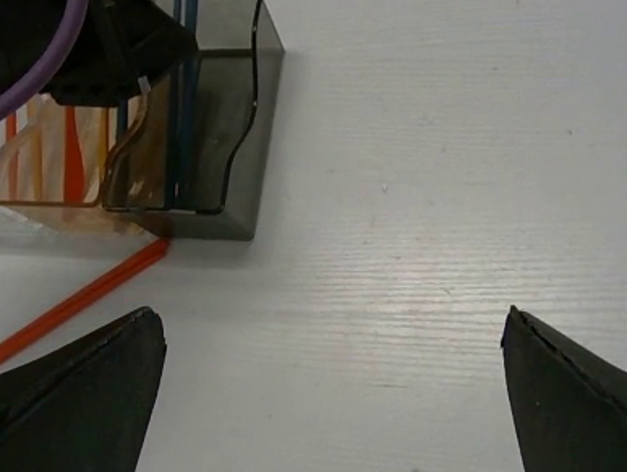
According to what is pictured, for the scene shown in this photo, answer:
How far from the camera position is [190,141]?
0.462m

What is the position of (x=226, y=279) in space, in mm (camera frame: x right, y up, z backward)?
(-57, -29, -424)

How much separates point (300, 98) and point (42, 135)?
0.183 metres

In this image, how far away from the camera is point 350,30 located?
46.4cm

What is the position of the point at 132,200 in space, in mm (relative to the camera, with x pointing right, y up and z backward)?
(-116, 23, -419)

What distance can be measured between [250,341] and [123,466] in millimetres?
280

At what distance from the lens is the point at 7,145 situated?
0.439 metres

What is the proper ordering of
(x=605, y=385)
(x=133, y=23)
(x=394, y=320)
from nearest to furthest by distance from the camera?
(x=605, y=385) < (x=133, y=23) < (x=394, y=320)

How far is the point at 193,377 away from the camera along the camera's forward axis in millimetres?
407

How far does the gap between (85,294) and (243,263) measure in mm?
115

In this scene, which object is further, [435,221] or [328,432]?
[435,221]

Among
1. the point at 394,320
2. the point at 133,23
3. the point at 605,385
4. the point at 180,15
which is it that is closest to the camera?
the point at 605,385

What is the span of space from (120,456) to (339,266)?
28.8 centimetres

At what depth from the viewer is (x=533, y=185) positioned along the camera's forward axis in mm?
391

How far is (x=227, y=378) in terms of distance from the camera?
401 mm

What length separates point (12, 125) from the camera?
471mm

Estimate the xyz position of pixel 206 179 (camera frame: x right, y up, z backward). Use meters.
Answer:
(-0.074, 0.039, -0.452)

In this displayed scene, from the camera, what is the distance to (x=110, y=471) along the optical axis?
0.393ft

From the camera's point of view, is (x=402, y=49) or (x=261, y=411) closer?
(x=261, y=411)

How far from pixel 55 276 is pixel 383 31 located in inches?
11.41

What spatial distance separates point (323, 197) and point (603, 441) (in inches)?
13.59

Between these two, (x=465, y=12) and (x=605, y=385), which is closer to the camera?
(x=605, y=385)

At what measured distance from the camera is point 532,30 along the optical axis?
1.402 feet
